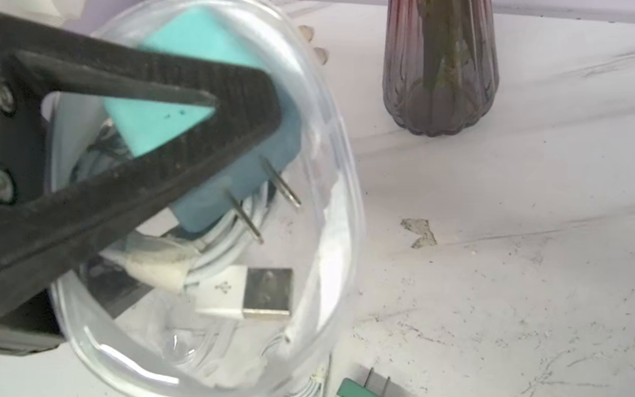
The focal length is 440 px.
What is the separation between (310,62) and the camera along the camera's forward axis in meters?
0.12

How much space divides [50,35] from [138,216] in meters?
0.05

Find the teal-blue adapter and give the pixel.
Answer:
(195, 44)

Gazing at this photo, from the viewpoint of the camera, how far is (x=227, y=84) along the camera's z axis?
0.10 metres

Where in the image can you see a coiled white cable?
(241, 292)

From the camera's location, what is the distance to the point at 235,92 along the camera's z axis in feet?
0.34

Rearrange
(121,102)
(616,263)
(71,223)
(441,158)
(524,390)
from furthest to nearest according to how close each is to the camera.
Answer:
1. (441,158)
2. (616,263)
3. (524,390)
4. (121,102)
5. (71,223)

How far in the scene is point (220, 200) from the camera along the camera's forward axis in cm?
11.4

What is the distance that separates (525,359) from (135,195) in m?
0.33

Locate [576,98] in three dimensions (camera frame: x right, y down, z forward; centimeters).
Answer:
(23.1, -8.7, 45.0)

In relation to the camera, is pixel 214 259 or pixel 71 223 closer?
pixel 71 223

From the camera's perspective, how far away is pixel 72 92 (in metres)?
0.10

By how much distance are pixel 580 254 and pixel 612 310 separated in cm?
4.2

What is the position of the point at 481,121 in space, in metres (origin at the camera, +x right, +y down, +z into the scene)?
(0.152, -0.070, 0.457)

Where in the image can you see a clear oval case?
(327, 214)

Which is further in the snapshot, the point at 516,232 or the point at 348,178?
the point at 516,232

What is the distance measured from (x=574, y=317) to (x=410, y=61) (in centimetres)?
22.3

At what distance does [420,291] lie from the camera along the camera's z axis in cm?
38.0

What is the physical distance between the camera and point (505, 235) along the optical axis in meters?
0.39

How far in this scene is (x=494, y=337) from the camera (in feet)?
1.16
